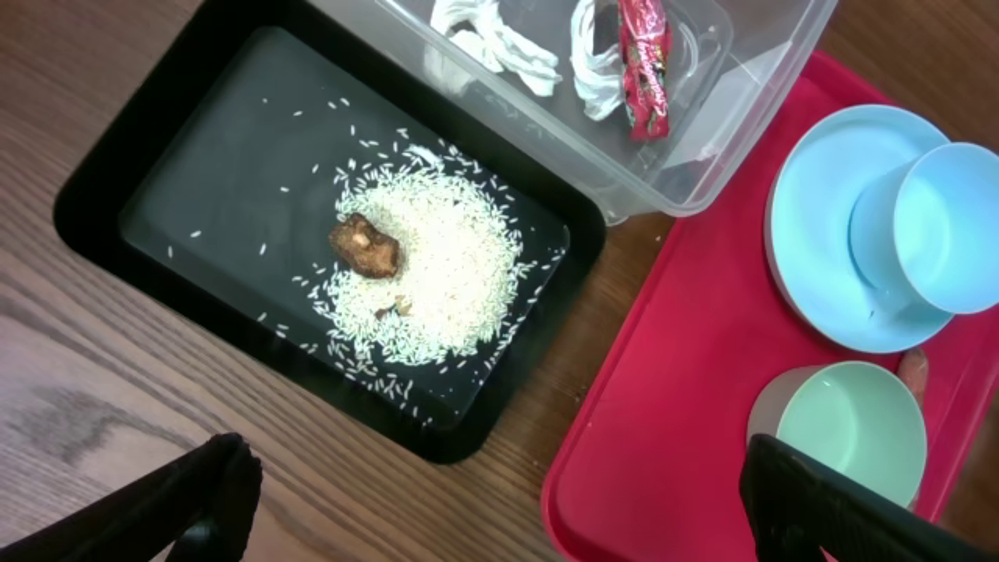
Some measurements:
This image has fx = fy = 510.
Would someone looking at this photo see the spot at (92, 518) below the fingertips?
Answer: Yes.
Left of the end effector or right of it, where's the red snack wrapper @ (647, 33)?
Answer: Right, no doubt.
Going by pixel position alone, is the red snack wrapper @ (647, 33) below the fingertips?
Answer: No.
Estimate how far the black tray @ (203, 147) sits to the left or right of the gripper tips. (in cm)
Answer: It's 18 centimeters left.
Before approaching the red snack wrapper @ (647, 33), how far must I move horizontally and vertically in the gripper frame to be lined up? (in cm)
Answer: It's 10 centimeters right and 7 centimeters up.
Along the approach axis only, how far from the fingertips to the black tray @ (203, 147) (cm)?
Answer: 25 centimeters in the pointing direction.
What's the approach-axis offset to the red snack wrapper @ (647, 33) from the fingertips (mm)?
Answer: About 294 millimeters, forward only.
